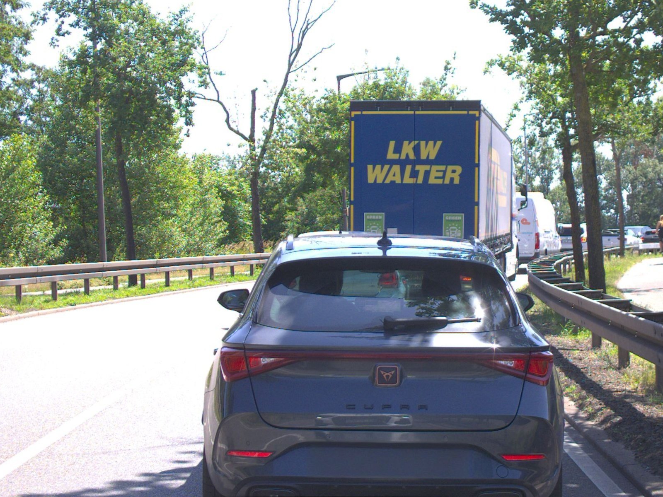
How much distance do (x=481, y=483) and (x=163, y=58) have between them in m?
27.6

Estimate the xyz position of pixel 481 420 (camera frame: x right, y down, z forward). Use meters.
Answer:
(0.63, 0.72, 5.95)

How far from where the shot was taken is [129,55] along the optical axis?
33011 mm

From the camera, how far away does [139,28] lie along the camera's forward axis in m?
34.2

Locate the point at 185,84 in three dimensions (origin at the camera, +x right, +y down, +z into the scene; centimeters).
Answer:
(-360, -401, 3488)

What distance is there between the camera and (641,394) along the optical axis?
1134 centimetres

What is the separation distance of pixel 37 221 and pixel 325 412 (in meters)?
39.4

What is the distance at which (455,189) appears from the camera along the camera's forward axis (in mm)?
27496

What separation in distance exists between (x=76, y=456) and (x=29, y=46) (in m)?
54.1

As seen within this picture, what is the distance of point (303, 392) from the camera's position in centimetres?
597

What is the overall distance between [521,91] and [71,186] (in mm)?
20704

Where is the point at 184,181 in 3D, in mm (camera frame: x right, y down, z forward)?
(-4984, -2255, 48051)

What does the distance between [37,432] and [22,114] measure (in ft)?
175

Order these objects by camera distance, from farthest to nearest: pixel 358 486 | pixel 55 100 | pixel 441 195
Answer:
1. pixel 55 100
2. pixel 441 195
3. pixel 358 486

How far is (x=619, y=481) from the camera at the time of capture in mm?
8451

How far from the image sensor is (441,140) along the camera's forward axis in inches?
1084

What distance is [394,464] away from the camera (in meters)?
5.97

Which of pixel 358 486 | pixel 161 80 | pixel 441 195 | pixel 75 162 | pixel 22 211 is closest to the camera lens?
pixel 358 486

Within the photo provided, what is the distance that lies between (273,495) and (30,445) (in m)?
4.20

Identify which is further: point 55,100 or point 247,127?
point 55,100

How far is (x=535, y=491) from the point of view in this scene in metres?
5.87

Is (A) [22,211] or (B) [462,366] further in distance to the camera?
(A) [22,211]
